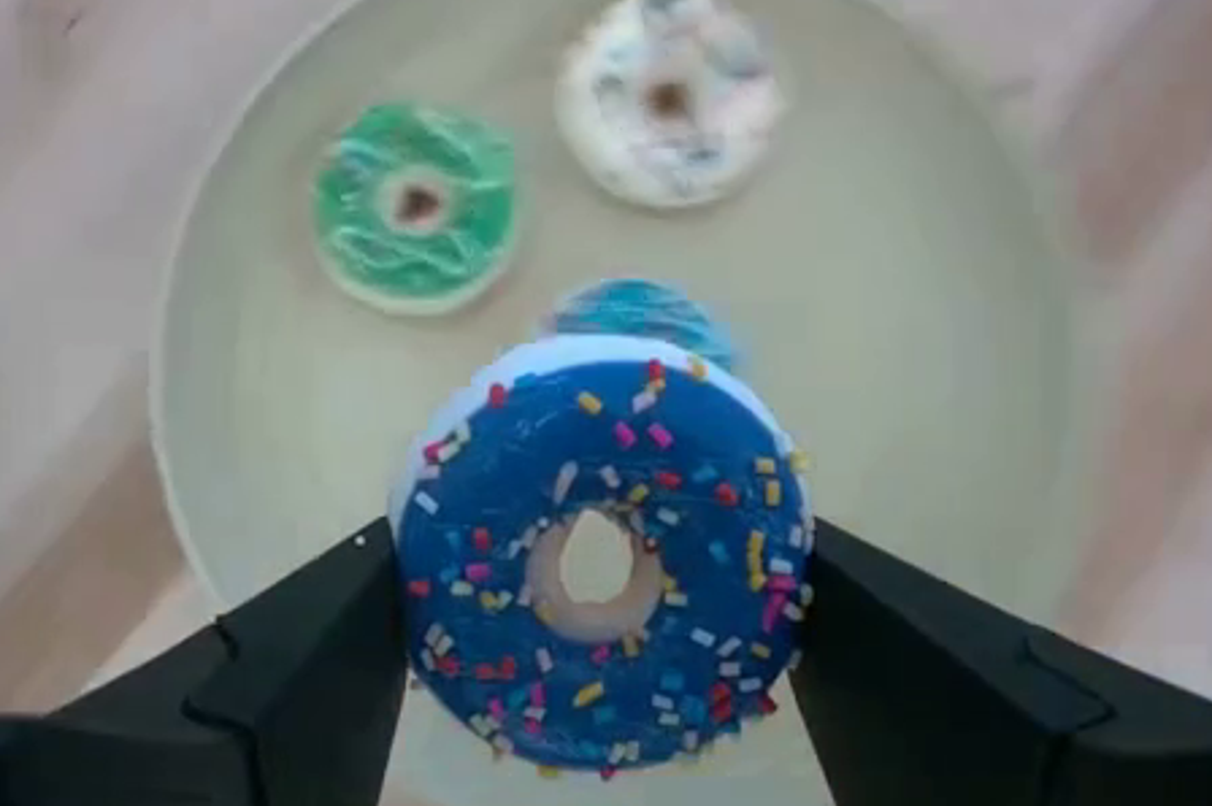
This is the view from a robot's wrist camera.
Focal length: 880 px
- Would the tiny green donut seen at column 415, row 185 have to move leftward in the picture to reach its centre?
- No
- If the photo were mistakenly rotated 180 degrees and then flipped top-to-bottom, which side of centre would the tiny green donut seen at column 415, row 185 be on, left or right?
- Right
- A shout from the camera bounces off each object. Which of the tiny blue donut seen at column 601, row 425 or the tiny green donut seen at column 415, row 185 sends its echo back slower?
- The tiny green donut
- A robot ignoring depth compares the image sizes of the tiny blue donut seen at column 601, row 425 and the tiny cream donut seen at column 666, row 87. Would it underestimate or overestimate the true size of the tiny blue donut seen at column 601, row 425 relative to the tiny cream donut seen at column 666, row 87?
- Overestimate
